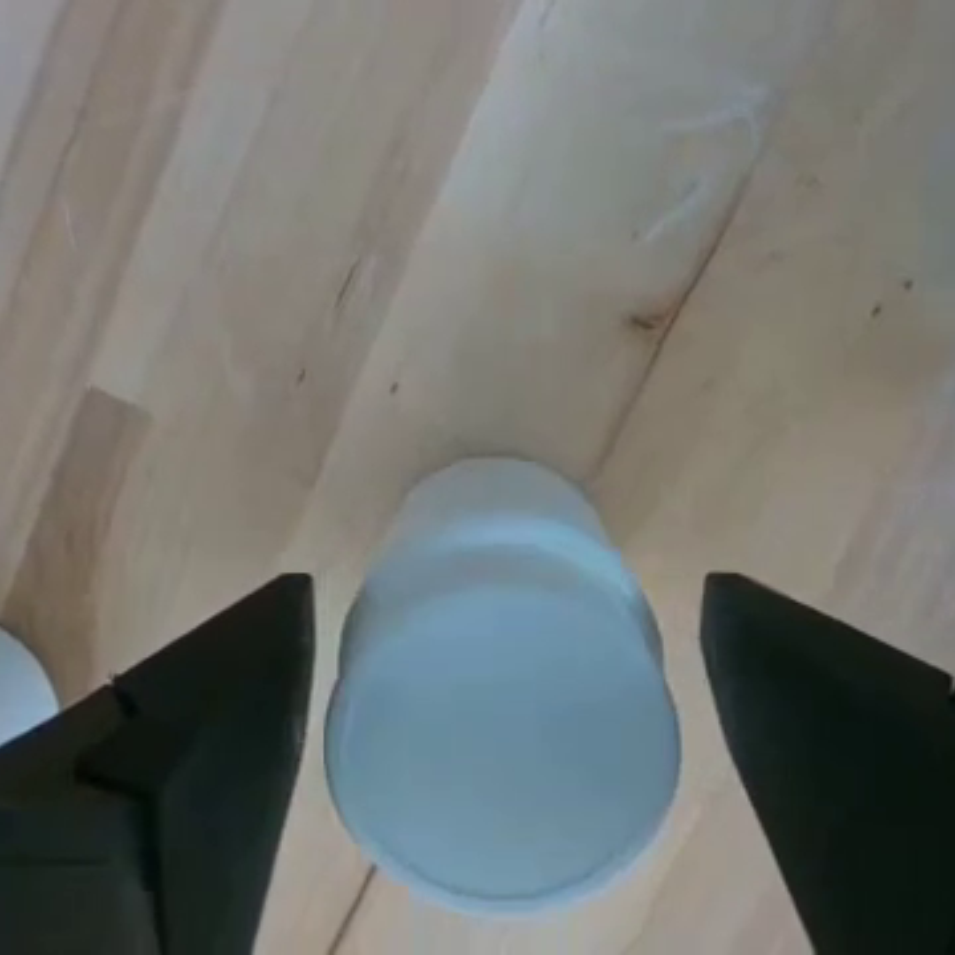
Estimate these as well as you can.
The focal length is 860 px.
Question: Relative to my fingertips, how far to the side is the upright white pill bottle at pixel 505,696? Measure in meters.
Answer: 0.005m to the left

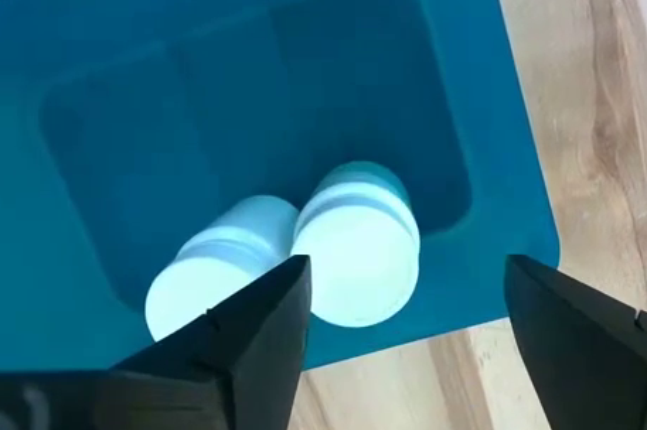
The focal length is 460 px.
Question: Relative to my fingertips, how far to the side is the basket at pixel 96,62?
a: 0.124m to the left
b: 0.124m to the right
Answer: a

